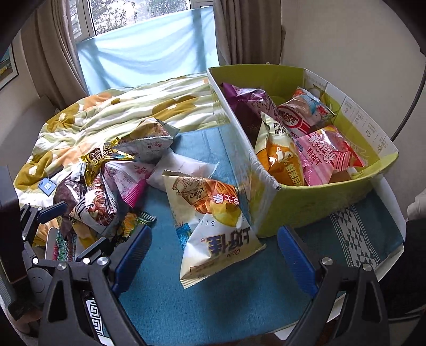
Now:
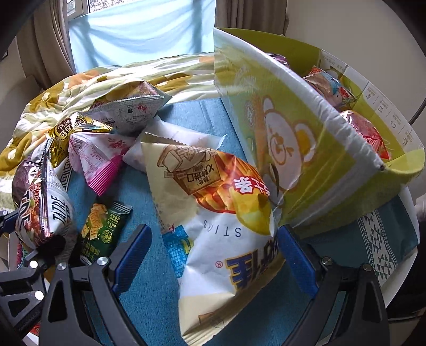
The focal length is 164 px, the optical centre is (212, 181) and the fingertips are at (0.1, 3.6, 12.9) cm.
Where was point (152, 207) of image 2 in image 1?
[170, 213]
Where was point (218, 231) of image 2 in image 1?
[203, 223]
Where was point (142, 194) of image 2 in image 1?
[161, 206]
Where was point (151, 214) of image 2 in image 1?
[168, 220]
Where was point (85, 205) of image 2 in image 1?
[120, 213]
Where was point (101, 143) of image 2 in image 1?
[130, 170]
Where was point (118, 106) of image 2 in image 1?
[140, 143]
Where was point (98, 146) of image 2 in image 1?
[127, 173]
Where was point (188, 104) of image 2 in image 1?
[193, 135]
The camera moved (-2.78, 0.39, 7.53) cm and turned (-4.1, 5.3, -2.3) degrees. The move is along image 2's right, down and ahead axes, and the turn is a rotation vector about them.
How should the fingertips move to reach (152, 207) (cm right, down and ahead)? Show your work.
In image 1: (170, 213)
Lens distortion: small
With the camera's turn undone = (170, 213) rotated by (4.1, -5.3, 2.3) degrees = (153, 200)
Disparity in y = 200 - 207 = -7 px, too small to triangulate
Estimated depth: about 16.5 cm
Right of the camera: about -6.4 cm
Down from the camera: about 2.8 cm
From the fingertips = (right, down, depth) - fingertips = (-6.4, 2.8, 16.5) - (0.1, 3.6, 12.9) = (-6.5, -0.8, 3.6) cm
Would the fingertips close on that exact spot? no
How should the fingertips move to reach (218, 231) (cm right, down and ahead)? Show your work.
In image 1: (203, 223)
Lens distortion: small
With the camera's turn undone = (203, 223) rotated by (4.1, -5.3, 2.3) degrees = (186, 210)
Disparity in x = 186 - 218 = -32 px
Pixels from centre = 186 - 212 = -26 px
Depth = (focal length * move right - pixels from centre * move ahead) / disparity = (164 * (-2.78) - (-26) * 7.53) / (-32) = (-455.92 - (-195.78)) / (-32) = -260.14 / (-32) = 8.1 cm
Right of the camera = (x - centre x) * depth / focal length = (218 - 212) * 8.1 / 164 = 0.3 cm
Down from the camera = (y - centre y) * depth / focal length = (231 - 181) * 8.1 / 164 = 2.5 cm
From the fingertips = (right, down, depth) - fingertips = (0.3, 2.5, 8.1) - (0.1, 3.6, 12.9) = (0.2, -1.1, -4.8) cm
Would the fingertips close on that exact spot? no
